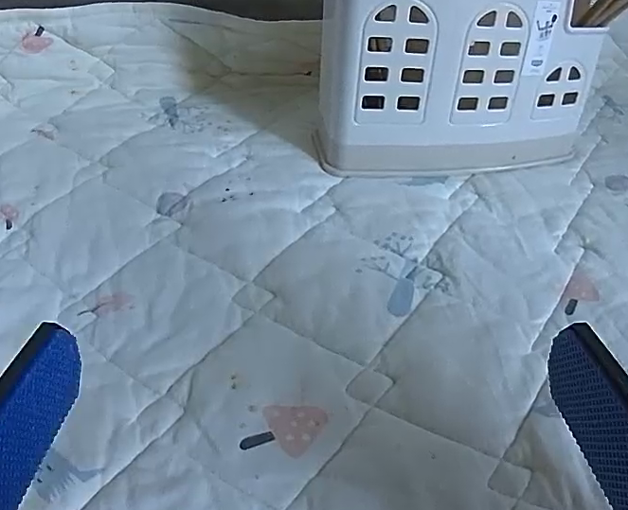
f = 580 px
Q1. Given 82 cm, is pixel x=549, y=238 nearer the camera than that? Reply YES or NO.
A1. YES.

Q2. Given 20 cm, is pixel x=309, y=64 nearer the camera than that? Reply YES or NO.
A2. NO.

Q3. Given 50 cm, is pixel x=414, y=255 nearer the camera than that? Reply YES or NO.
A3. YES.

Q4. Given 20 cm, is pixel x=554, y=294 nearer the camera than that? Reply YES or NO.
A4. NO.

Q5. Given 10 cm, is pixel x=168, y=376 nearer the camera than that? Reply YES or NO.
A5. NO.

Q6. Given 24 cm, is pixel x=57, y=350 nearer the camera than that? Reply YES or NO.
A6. YES.

